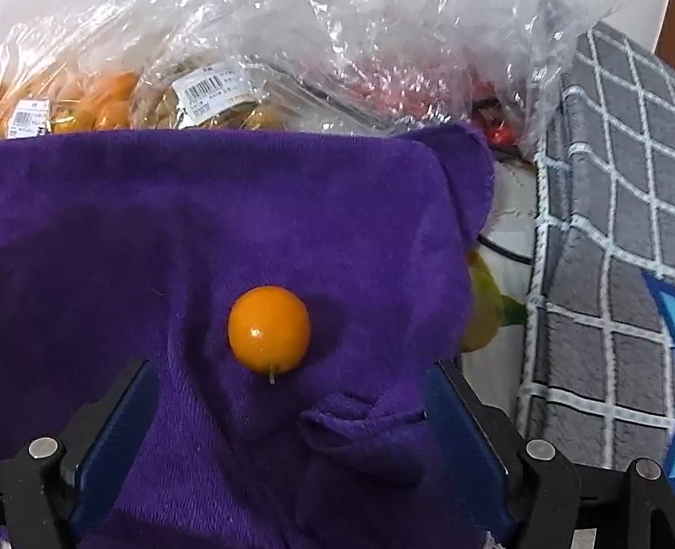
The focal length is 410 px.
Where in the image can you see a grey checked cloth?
(653, 229)

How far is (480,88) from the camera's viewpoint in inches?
8.37

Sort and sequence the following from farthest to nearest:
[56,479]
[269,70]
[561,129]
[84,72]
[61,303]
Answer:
[84,72] > [269,70] > [561,129] > [61,303] > [56,479]

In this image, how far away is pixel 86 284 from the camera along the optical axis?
180 millimetres

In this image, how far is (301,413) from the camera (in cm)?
14.6

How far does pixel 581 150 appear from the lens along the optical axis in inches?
7.09

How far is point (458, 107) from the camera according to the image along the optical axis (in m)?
0.216

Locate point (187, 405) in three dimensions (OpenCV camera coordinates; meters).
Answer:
(-0.054, 0.049, 0.139)

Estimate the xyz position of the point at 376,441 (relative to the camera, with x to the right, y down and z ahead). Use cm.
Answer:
(1.4, 5.8, 13.5)

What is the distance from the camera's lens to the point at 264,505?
0.406ft

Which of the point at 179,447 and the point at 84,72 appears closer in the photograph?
the point at 179,447

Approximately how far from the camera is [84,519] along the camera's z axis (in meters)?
0.054

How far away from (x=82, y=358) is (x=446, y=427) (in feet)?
0.501

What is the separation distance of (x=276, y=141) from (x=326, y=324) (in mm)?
96

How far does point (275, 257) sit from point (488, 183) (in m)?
0.114

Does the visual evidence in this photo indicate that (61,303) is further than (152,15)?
No

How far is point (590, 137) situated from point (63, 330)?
0.943ft

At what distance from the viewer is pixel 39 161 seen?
0.207m
